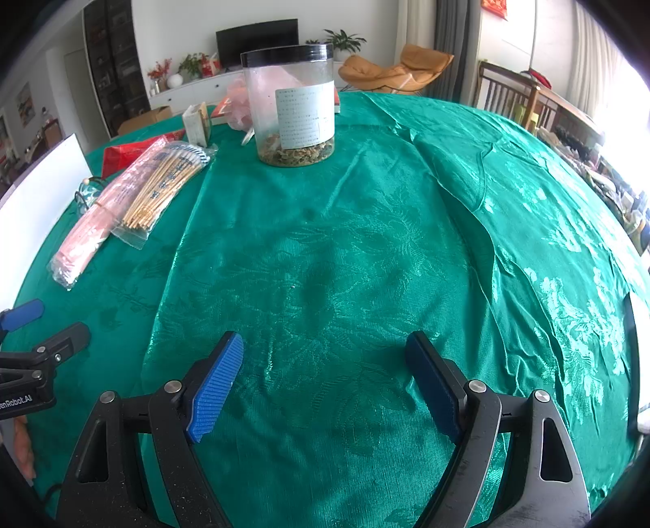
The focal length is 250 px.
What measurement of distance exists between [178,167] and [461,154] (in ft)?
1.031

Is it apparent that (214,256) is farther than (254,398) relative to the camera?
Yes

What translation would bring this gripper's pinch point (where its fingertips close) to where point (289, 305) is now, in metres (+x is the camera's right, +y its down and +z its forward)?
(-0.018, -0.017, 0.003)

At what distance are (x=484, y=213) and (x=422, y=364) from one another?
6.16 inches

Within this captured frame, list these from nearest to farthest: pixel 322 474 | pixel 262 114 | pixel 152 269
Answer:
pixel 322 474
pixel 152 269
pixel 262 114

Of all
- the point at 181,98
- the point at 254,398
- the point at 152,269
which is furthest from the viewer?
the point at 181,98

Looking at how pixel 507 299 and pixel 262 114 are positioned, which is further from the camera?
pixel 262 114

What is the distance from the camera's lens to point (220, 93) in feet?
6.640

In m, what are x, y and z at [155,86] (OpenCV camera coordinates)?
(-1.901, -2.100, 1.819)

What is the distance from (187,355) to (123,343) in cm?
5.2

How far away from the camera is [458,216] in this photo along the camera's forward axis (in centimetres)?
17.1

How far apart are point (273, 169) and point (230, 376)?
0.188 meters

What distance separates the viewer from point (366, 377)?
0.107 m

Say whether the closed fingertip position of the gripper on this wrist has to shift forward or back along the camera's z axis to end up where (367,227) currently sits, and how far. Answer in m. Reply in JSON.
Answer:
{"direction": "forward", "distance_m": 0.038}

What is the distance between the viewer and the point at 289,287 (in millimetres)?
139

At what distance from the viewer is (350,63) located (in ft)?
4.969

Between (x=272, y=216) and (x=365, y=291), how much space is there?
0.290ft

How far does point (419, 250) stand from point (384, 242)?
24 millimetres

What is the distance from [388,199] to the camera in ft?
0.613

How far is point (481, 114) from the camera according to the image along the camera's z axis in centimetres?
40.8

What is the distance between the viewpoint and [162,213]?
0.618ft

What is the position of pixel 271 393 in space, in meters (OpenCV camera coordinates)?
(-0.023, 0.057, 0.103)

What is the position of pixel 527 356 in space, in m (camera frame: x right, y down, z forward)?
(0.118, 0.050, 0.101)

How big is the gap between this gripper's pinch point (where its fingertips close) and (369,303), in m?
0.031

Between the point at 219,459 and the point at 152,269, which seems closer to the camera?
the point at 219,459

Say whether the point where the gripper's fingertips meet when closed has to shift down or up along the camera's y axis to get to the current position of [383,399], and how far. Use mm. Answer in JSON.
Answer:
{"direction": "down", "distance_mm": 22}

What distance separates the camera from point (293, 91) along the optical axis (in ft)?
0.546
